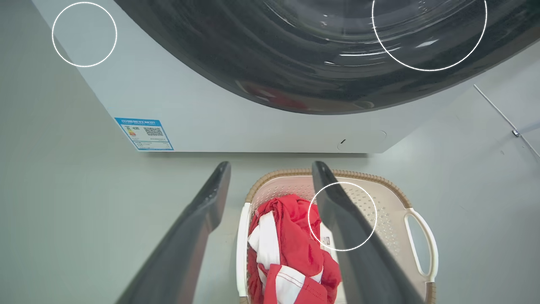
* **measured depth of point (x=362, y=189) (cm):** 37.8
